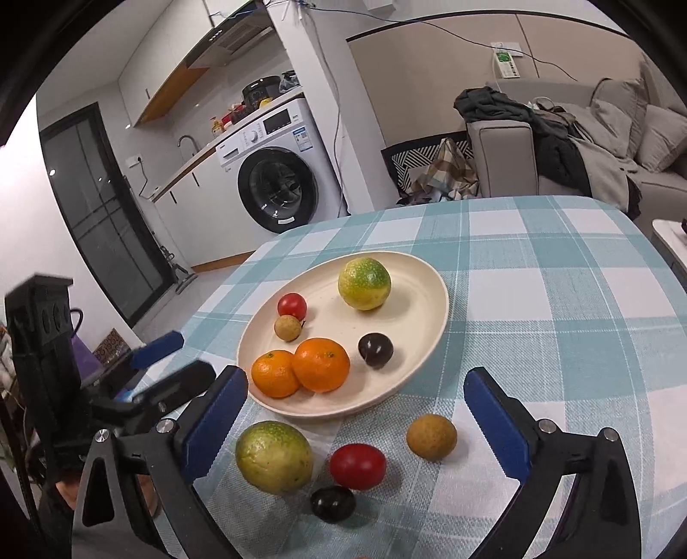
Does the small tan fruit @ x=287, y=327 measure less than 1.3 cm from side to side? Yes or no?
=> No.
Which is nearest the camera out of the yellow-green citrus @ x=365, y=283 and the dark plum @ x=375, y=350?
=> The closer one is the dark plum.
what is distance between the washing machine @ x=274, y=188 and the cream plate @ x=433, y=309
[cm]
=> Roughly 148.7 cm.
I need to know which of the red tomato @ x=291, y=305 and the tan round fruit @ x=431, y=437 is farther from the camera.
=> My answer is the red tomato.
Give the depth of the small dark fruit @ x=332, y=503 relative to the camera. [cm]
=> About 10.4 cm from the camera.
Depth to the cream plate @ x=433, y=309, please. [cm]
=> I'd estimate 20.9 cm.
